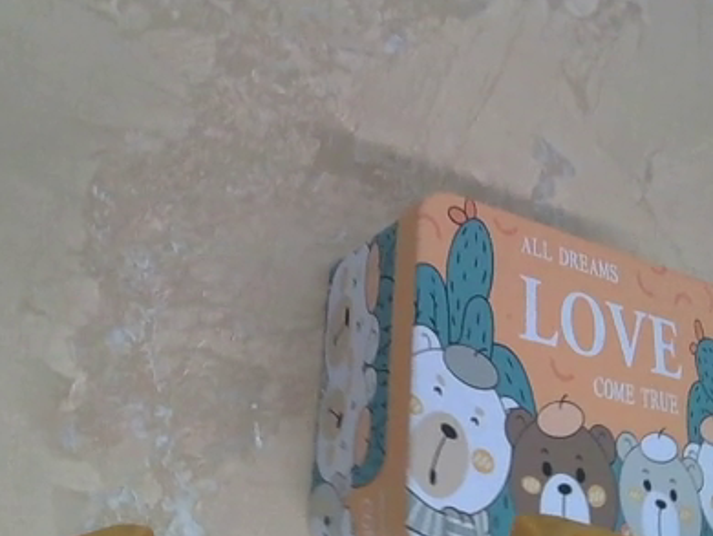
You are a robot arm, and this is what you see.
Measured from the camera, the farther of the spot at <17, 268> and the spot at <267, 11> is the spot at <267, 11>.
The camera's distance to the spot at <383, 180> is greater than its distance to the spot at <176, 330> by 7.4 centimetres.
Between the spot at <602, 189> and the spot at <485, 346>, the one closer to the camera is the spot at <485, 346>.
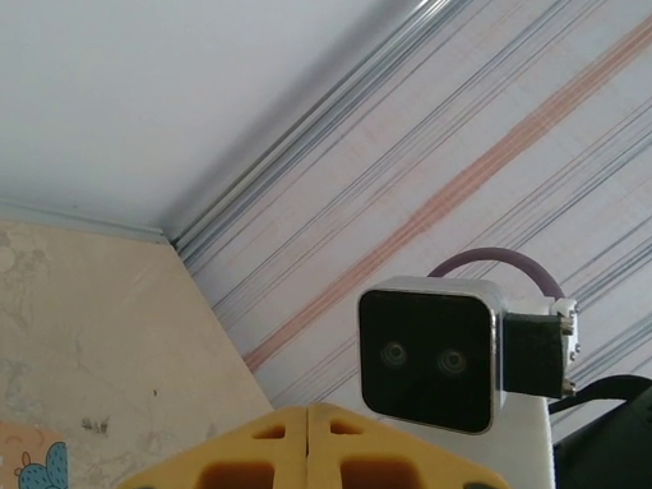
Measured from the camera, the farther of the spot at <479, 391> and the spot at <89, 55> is the spot at <89, 55>.
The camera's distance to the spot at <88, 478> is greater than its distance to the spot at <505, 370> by 27.7 centimetres.
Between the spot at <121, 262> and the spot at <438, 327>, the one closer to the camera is the spot at <438, 327>.
